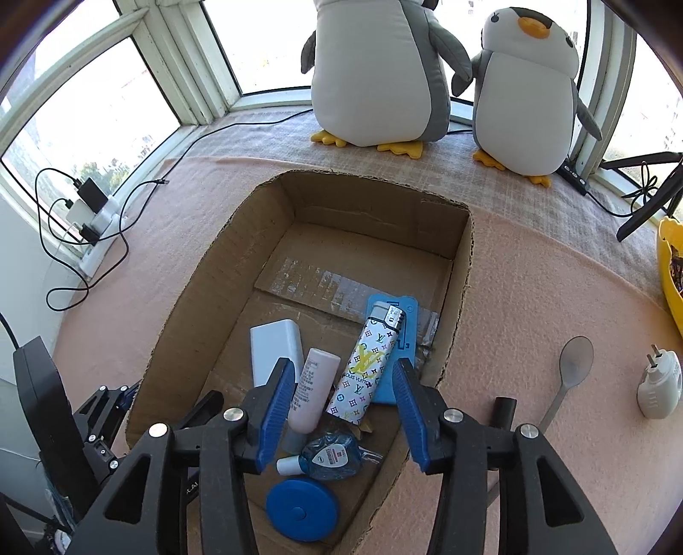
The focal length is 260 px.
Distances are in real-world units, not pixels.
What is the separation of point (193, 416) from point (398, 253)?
0.200 metres

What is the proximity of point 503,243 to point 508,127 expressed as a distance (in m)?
0.133

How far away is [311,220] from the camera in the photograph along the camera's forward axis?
0.239 m

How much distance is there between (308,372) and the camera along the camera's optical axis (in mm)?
154

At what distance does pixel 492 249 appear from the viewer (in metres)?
0.205

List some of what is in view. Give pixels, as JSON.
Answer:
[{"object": "blue card", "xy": [403, 354]}]

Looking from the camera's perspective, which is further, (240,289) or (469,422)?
(240,289)

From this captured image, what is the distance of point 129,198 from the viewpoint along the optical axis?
1.216 feet

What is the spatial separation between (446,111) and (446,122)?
14 mm

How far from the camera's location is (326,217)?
0.749ft

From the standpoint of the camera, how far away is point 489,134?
0.715ft

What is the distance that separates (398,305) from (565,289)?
16.2cm

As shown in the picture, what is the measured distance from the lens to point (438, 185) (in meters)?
0.249

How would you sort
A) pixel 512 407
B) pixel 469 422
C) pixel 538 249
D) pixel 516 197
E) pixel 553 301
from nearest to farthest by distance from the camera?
pixel 469 422, pixel 512 407, pixel 553 301, pixel 538 249, pixel 516 197

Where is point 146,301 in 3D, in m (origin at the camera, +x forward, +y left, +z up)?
(0.254, 0.237, -0.006)

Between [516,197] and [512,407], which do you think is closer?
[512,407]

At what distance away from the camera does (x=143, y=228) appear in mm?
322

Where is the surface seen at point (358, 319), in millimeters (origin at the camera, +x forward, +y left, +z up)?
(193, -12, -17)
